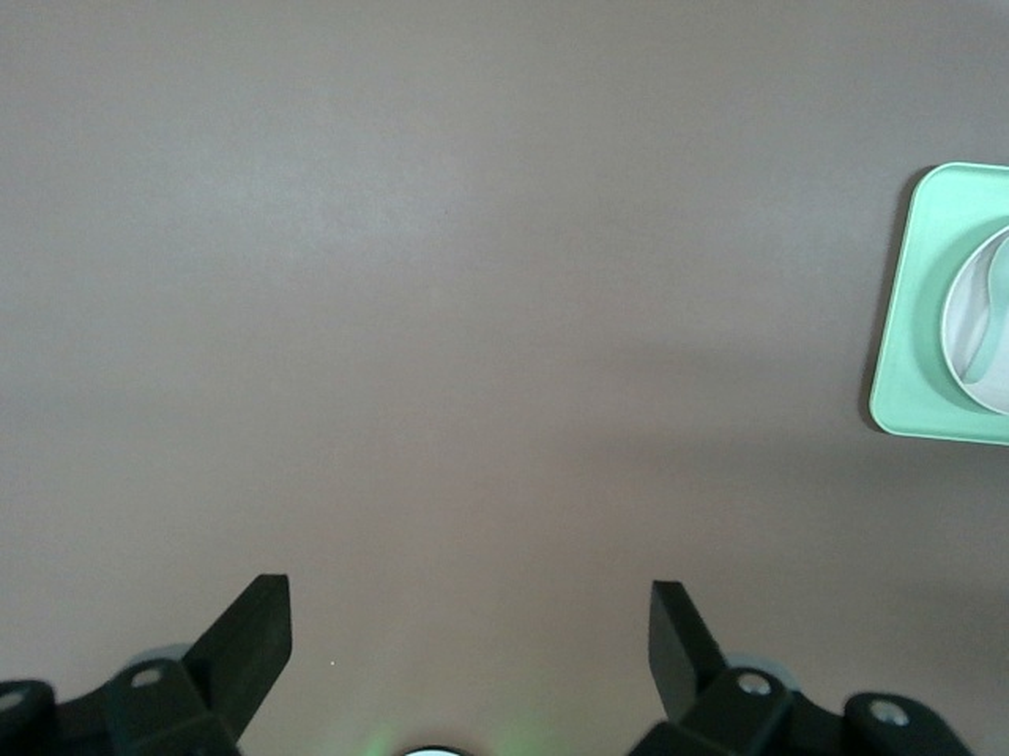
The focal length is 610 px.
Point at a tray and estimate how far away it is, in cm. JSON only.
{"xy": [962, 200], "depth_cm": 57.8}
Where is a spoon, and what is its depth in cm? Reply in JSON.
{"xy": [982, 358], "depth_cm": 58.9}
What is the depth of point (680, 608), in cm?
13.3
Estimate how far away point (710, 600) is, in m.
0.66
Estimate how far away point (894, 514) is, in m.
0.64
